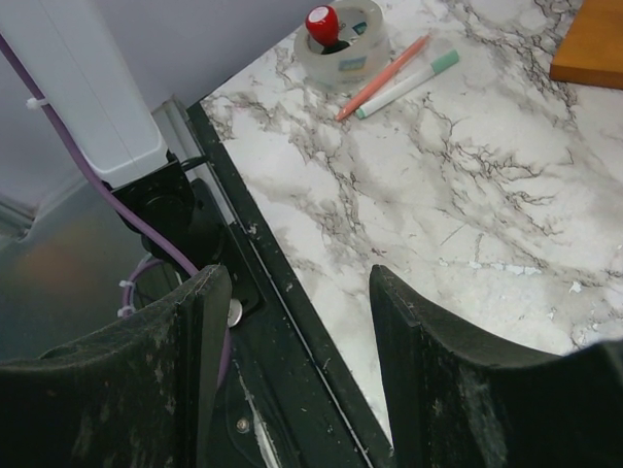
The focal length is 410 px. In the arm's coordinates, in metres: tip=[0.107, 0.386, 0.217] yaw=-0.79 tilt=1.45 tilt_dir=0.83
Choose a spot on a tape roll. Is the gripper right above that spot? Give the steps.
Tape roll: at (343, 70)
Going straight down, the gripper lands at: (406, 380)
Gap right in the picture: about -0.019 m
Gap up in the picture: about 0.327 m
Picture right, in the arm's axes = (cos(yaw), sin(yaw)) = (cos(-0.79), sin(-0.79)) = (0.704, -0.710)
Picture up, in the arm's axes = (-sin(yaw), cos(yaw)) = (0.710, 0.704)
Move = gap right * picture right + gap up * picture up = -0.019 * (0.704, -0.710) + 0.327 * (0.710, 0.704) = (0.219, 0.244) m
New position = tip + move = (0.107, 0.386) + (0.219, 0.244) = (0.326, 0.630) m
Distance to move = sqrt(0.219^2 + 0.244^2) = 0.328 m
Lined up (within 0.02 m)? 0.328 >= 0.02, so no
